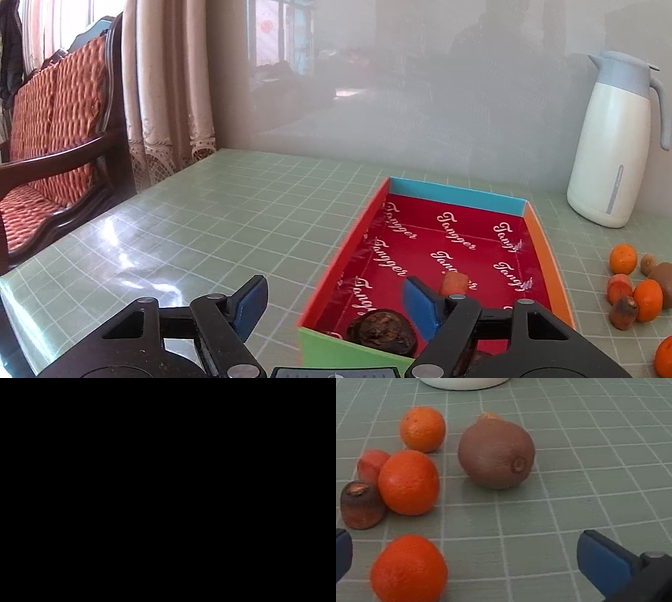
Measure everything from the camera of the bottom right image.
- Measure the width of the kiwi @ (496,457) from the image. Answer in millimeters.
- roughly 55 millimeters
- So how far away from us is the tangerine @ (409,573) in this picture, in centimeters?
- roughly 15.8 centimeters
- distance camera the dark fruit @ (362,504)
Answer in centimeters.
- roughly 21.9 centimeters
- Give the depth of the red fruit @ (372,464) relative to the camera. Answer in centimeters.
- roughly 24.4 centimeters
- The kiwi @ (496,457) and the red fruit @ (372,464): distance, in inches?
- roughly 3.3 inches
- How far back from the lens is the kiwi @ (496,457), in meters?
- roughly 0.237 meters
